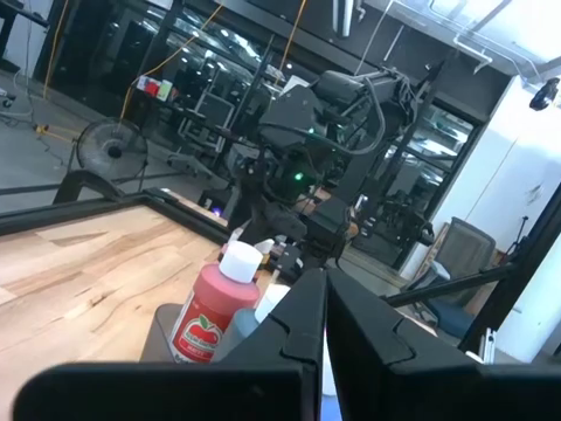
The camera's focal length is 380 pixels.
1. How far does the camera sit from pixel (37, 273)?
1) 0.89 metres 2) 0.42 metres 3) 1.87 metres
2)
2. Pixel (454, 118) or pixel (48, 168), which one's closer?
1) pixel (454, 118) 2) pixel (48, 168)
2)
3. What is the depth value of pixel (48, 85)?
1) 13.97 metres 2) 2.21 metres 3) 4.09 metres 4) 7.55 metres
3)
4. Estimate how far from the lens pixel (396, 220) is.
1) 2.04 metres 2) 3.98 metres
1)
